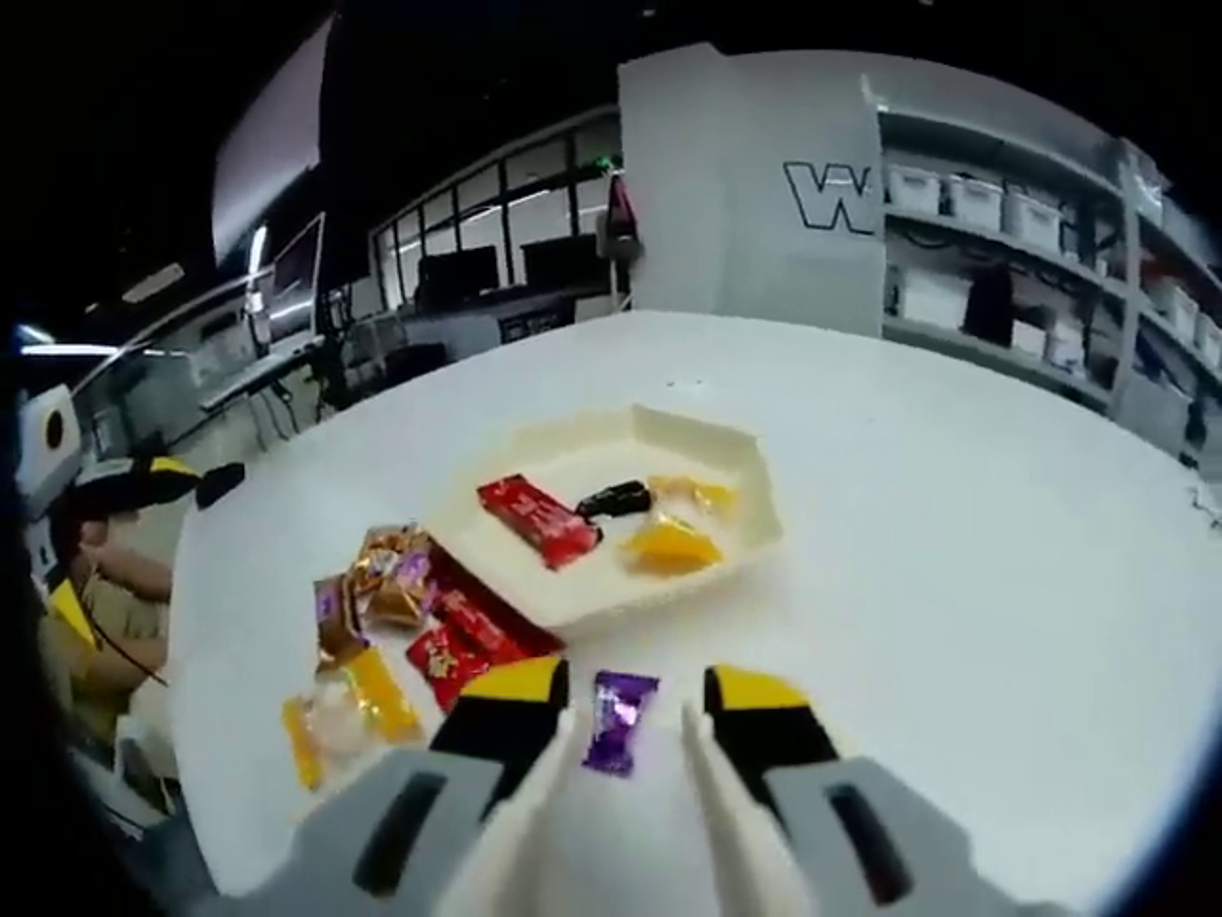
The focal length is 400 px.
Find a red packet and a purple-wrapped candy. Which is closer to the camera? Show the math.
Red packet: pixel (558, 533), depth ≈ 21.9 cm
Purple-wrapped candy: pixel (621, 696), depth ≈ 14.1 cm
Compare the depths: 14.1 < 21.9
Closer: purple-wrapped candy
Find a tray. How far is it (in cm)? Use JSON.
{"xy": [592, 449], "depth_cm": 32.7}
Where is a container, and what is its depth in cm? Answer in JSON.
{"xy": [905, 191], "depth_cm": 116.3}
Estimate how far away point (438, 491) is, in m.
0.302
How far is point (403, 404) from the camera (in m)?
0.528
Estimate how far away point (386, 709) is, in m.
0.130
